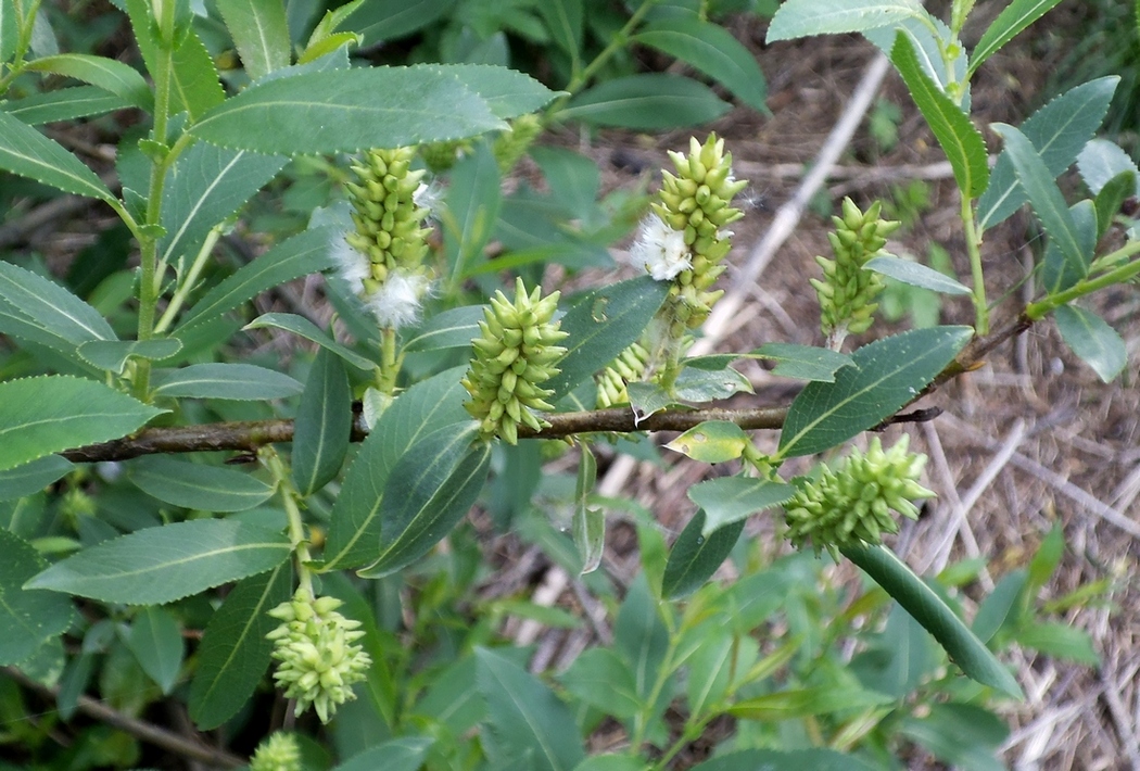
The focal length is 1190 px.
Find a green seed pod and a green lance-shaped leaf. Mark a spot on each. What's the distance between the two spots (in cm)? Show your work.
Green seed pod: at (514, 363), depth ~ 24.2 cm
Green lance-shaped leaf: at (351, 110), depth ~ 23.7 cm
Difference across the image ~ 6.0 cm
Depth difference = 24.2 - 23.7 = 0.5 cm
Distance = sqrt(difference across the image**2 + depth difference**2) = sqrt(6.0**2 + 0.5**2) = 6.0 cm
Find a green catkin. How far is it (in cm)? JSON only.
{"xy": [698, 225], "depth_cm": 24.7}
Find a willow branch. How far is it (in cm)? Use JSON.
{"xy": [560, 424], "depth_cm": 27.8}
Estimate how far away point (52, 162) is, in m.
0.266
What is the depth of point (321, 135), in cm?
23.6
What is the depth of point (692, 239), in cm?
25.0
